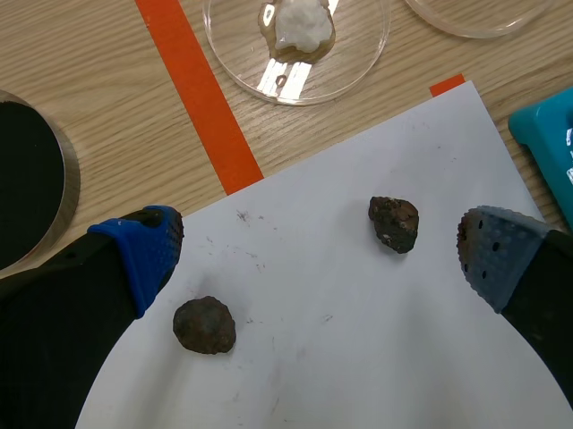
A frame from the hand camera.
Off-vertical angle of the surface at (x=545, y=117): 85 degrees
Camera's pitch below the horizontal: 84 degrees
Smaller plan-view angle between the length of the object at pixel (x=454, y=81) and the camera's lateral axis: 27 degrees
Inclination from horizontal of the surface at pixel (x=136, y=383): 0 degrees
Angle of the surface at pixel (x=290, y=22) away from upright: 67 degrees
